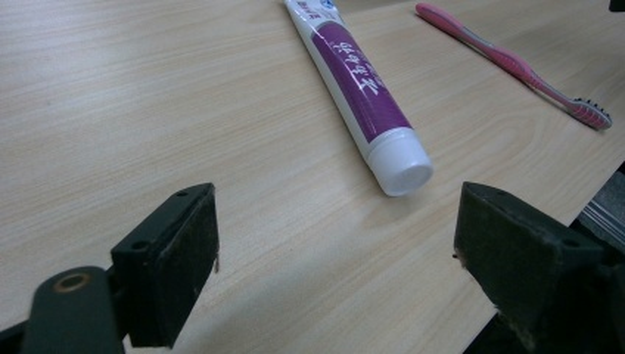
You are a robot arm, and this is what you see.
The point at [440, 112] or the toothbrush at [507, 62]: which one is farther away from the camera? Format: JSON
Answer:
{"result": "toothbrush at [507, 62]"}
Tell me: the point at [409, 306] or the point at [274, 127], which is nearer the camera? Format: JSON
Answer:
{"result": "point at [409, 306]"}
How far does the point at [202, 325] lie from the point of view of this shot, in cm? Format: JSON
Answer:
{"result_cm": 12.1}
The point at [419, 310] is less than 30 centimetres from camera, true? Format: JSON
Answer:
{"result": true}
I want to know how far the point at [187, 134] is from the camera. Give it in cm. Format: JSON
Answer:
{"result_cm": 17.0}
